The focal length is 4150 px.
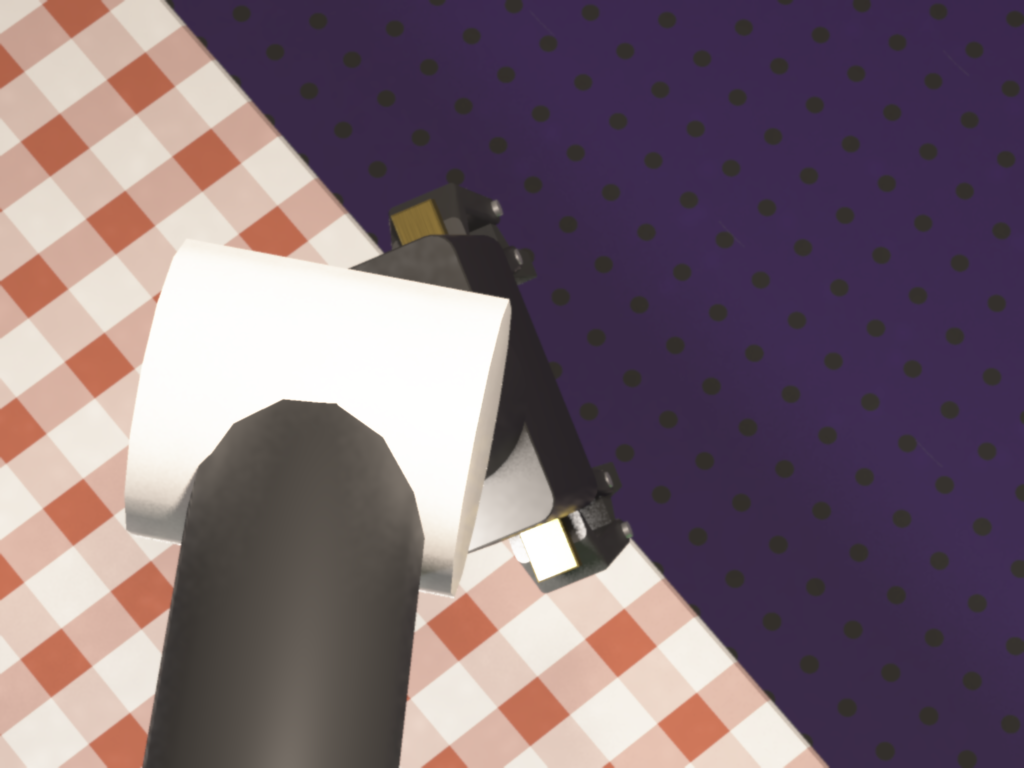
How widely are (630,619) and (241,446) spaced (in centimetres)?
65.5

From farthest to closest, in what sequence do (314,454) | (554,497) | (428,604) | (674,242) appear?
(674,242)
(428,604)
(554,497)
(314,454)

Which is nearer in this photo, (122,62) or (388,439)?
(388,439)

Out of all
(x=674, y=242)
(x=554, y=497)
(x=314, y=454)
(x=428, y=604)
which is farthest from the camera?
(x=674, y=242)

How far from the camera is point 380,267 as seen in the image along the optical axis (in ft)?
3.456

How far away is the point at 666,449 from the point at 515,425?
4.980 ft

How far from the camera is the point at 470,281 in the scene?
1052 mm

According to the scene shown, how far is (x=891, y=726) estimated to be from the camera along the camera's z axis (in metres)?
2.488

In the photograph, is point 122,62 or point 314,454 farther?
point 122,62

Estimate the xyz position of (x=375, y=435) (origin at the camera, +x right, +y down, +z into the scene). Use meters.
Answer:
(-0.030, 0.011, 0.899)

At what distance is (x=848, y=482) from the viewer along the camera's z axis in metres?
2.542

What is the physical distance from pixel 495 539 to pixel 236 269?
158 millimetres

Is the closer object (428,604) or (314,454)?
(314,454)

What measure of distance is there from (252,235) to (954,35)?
113.9 cm

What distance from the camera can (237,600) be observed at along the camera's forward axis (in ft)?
2.809

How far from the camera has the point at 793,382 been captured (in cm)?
256.5

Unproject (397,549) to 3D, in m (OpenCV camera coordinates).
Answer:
(-0.024, 0.035, 0.883)

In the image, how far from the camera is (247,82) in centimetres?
263.1

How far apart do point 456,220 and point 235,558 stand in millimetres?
267

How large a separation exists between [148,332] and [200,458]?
67.5 cm

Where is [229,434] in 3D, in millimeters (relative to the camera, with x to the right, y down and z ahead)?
(-61, 11, 900)

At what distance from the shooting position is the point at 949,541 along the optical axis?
8.299ft

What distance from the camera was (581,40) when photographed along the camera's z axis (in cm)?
264.5
